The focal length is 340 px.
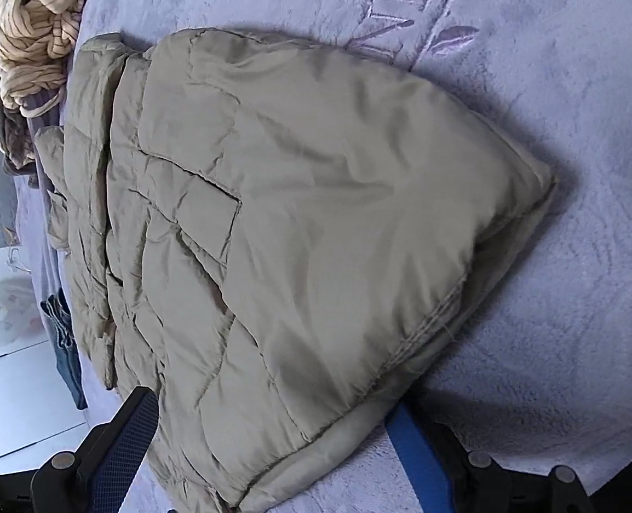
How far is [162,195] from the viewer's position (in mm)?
207

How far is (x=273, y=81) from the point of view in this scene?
0.380 ft

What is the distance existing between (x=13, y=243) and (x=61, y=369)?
1.02m

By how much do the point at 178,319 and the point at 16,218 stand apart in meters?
1.78

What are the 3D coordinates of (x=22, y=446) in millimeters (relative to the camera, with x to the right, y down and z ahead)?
(-1767, 1111, 1195)

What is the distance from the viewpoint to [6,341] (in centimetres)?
150.1

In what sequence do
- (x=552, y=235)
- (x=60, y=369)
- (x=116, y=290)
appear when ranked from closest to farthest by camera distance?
(x=552, y=235)
(x=116, y=290)
(x=60, y=369)

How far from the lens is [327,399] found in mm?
110

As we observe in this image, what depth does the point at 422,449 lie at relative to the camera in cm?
8.0

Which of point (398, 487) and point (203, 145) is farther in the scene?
point (203, 145)

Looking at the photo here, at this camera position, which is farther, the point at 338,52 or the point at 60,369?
the point at 60,369

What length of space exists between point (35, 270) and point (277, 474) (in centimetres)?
140.7

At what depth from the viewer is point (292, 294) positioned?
117mm

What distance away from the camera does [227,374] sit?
169 mm

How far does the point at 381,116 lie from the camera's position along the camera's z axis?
0.09 metres

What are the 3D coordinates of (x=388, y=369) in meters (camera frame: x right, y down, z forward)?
(0.023, 0.033, 0.096)

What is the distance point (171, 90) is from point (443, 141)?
0.603 ft

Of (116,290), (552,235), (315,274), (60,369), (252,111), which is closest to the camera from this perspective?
(552,235)

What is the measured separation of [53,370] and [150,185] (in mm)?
2432

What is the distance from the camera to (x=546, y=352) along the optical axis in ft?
0.28

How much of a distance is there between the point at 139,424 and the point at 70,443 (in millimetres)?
2228

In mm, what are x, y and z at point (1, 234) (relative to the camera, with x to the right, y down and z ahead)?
(-1749, -209, 1274)

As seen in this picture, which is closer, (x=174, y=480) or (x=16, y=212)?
(x=174, y=480)
